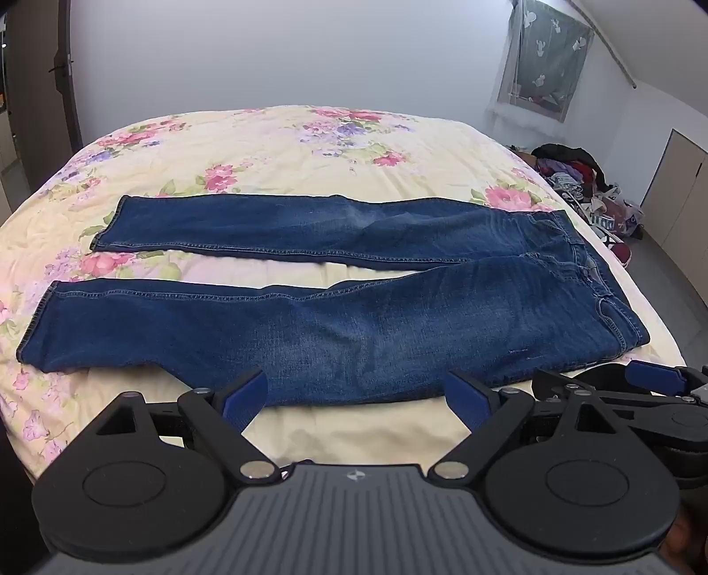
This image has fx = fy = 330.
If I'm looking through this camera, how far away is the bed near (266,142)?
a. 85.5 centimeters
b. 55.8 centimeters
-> a.
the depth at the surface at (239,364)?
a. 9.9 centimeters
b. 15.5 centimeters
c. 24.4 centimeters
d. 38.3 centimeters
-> d.
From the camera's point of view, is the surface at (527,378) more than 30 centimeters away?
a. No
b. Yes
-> b.
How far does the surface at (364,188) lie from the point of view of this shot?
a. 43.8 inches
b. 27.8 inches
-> b.
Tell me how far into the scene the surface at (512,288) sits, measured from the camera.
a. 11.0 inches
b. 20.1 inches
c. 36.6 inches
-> b.
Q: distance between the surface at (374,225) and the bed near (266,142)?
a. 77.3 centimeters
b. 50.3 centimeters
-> b.
